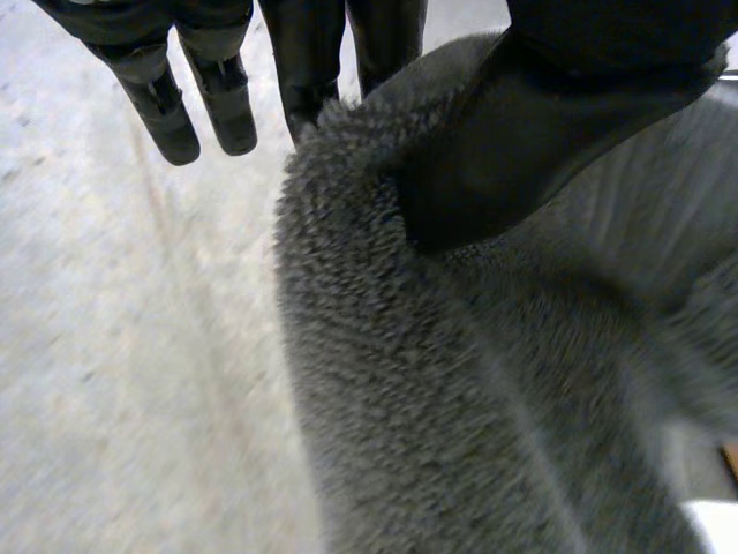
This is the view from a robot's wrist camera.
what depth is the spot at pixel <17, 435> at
In camera coordinates, the spot at pixel <17, 435> has a depth of 51.0 cm.
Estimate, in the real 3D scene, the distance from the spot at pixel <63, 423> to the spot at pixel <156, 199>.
The real-world distance between the spot at pixel <63, 423> and the spot at pixel <156, 199> is approximately 32.9 cm.
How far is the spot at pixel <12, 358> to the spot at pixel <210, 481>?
As the crow flies, the spot at pixel <12, 358> to the spot at pixel <210, 481> is 28.1 cm.
